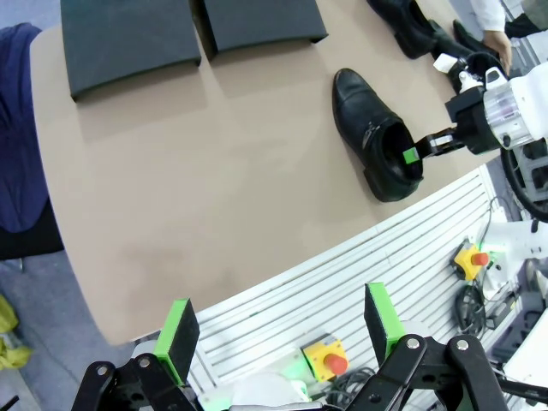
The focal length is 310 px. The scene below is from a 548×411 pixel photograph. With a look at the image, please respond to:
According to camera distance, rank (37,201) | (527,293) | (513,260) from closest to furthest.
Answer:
(513,260) → (37,201) → (527,293)

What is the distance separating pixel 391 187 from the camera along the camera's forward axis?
1.604 feet

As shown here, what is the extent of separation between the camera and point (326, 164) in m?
0.54

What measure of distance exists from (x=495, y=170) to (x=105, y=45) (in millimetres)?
2678

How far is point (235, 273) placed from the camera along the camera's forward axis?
474 mm

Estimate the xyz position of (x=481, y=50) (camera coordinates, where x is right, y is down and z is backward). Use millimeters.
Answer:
(602, -465, -676)

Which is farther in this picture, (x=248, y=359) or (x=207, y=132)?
(x=248, y=359)

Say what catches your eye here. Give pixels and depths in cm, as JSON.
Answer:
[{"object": "held shoe", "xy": [374, 138], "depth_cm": 48.0}]

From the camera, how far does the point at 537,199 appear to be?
2.09m

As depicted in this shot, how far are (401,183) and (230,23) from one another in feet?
1.26

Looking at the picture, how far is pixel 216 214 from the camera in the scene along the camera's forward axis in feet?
1.56

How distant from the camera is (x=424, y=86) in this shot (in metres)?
0.65

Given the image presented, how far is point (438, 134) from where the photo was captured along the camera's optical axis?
1.340 ft

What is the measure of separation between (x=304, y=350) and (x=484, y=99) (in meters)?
0.56

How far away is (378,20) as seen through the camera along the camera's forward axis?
63.8cm

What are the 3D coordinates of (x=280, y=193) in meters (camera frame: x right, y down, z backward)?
(0.009, -0.029, -0.511)

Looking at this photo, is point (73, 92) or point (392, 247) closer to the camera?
point (73, 92)

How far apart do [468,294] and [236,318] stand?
0.66 meters
